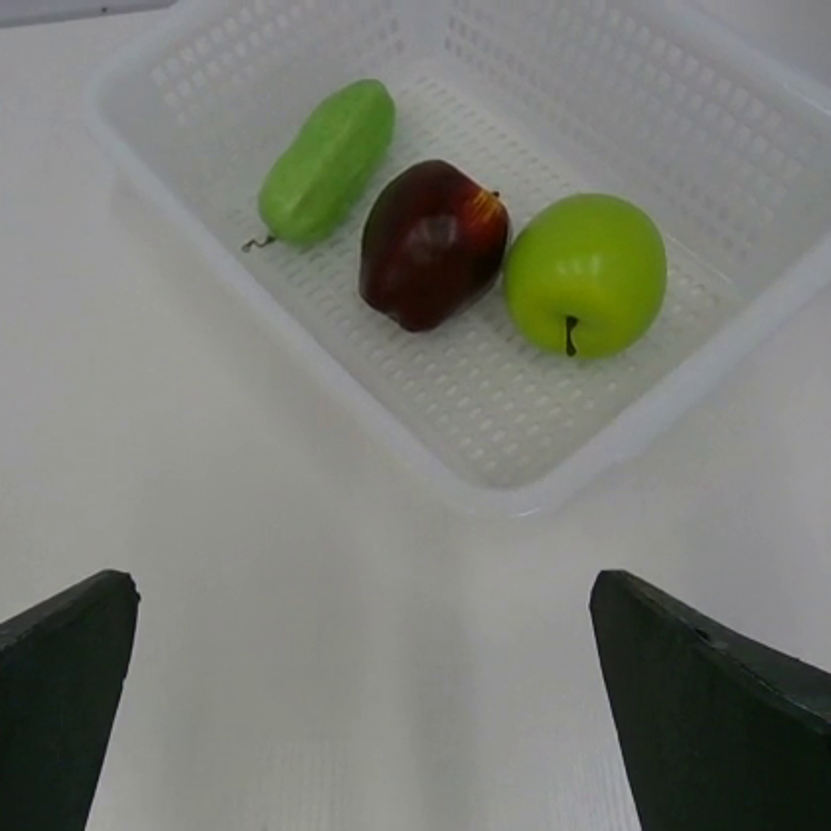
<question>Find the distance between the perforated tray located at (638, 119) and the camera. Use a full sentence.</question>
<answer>The range from the camera to the perforated tray located at (638, 119) is 429 mm.</answer>
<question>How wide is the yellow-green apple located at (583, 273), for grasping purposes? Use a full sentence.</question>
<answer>The yellow-green apple located at (583, 273) is approximately 79 mm in width.</answer>
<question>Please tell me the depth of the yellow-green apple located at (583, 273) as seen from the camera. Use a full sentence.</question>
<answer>From the lens, the yellow-green apple located at (583, 273) is about 363 mm away.</answer>
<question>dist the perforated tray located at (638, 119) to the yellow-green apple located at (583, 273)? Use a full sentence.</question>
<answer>As the crow flies, the perforated tray located at (638, 119) to the yellow-green apple located at (583, 273) is 133 mm.</answer>
